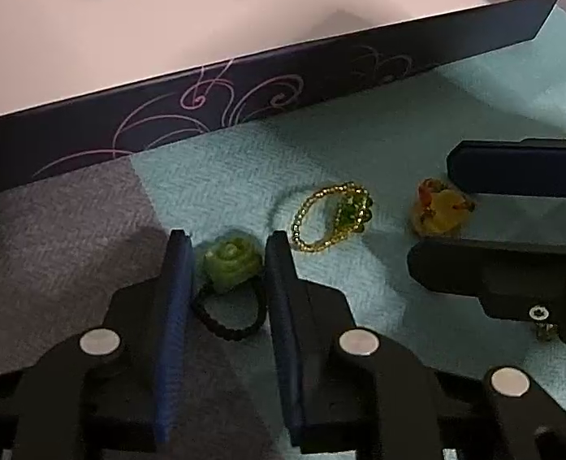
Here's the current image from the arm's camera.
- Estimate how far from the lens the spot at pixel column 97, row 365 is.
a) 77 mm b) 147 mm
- a
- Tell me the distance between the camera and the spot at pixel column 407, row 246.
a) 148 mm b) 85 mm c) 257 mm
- a
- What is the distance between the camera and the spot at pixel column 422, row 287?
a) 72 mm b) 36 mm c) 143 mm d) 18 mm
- c
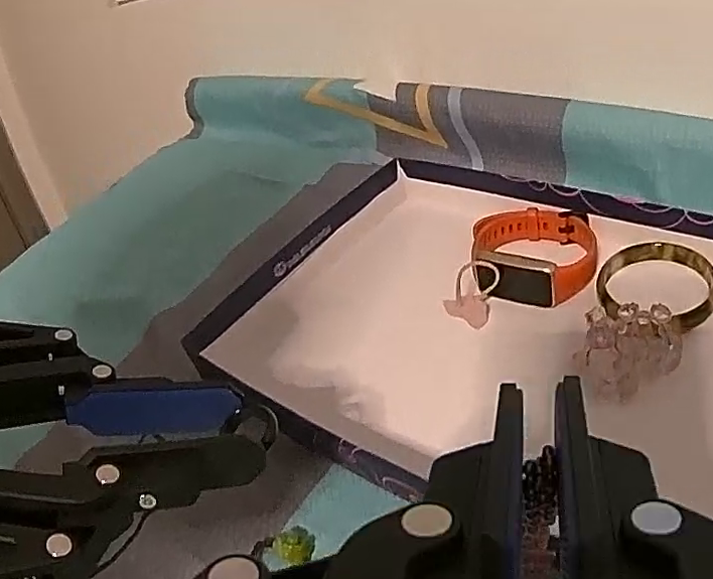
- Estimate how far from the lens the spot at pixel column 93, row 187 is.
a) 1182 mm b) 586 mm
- a
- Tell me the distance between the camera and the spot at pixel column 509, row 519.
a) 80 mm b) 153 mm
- a
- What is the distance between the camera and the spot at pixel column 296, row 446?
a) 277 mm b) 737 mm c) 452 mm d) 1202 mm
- a
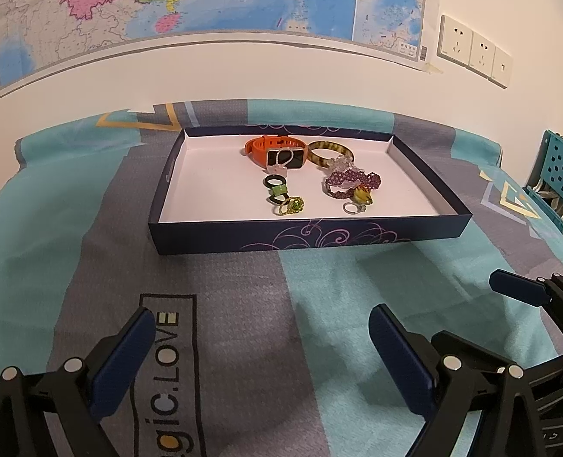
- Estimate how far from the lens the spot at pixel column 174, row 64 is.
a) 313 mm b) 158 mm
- a
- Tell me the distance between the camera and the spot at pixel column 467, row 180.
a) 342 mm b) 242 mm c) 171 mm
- a
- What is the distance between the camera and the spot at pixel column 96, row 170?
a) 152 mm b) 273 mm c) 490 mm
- b
